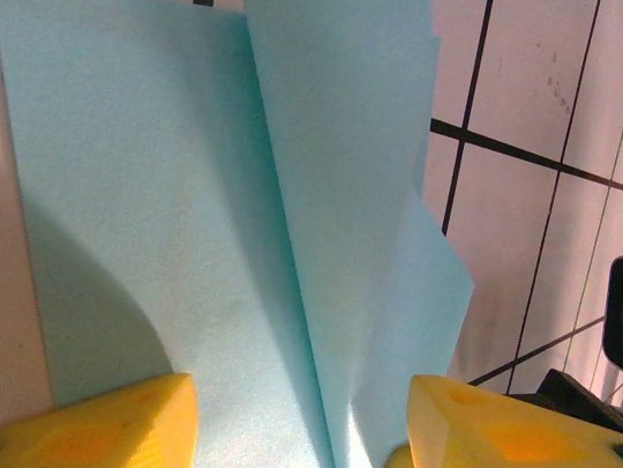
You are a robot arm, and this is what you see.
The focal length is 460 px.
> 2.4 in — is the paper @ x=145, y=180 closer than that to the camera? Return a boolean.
false
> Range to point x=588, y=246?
Point x=588, y=246 sits about 28.9 cm away.
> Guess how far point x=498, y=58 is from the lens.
About 15.6 cm from the camera.
